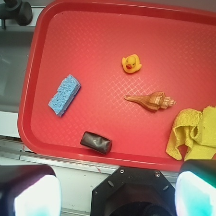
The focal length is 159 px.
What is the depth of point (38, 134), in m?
0.289
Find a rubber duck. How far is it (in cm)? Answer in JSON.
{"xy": [131, 63], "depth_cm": 27.0}
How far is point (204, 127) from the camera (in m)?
0.258
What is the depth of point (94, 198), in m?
0.264
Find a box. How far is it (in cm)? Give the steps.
Location: (96, 141)
Edge pixels: (82, 136), (110, 148)
Size in the image = sqrt((110 - 82)^2 + (148 - 136)^2) = 30 px
Real size: about 4.7 cm
Distance from the camera = focal length * real size / size in the image = 159 * 4.7 / 30 = 24.9 cm
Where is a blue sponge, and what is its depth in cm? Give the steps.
Location: (64, 94)
Edge pixels: (54, 111), (75, 78)
Size in the image = sqrt((75 - 54)^2 + (111 - 78)^2) = 39 px
Real size: about 6.8 cm
Distance from the camera = focal length * real size / size in the image = 159 * 6.8 / 39 = 27.7 cm
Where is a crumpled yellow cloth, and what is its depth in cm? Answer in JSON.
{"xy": [201, 132], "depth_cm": 25.1}
